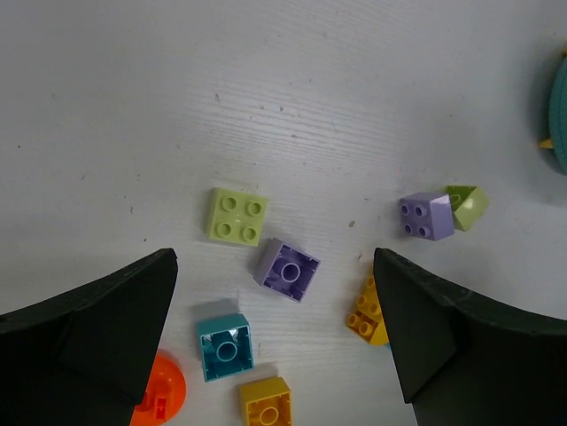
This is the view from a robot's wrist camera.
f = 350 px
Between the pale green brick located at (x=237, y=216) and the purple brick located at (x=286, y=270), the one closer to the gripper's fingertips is the pale green brick.
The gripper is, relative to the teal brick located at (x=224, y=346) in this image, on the right.
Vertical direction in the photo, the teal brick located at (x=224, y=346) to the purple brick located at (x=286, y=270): up.
